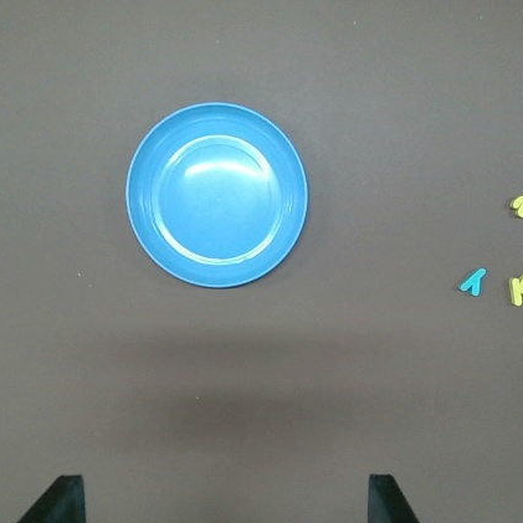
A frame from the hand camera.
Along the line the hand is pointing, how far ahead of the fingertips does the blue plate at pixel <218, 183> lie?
38.8 cm
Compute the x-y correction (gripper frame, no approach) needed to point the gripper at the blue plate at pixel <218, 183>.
3.6 cm left / 16.3 cm up
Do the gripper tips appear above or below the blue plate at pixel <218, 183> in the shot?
below
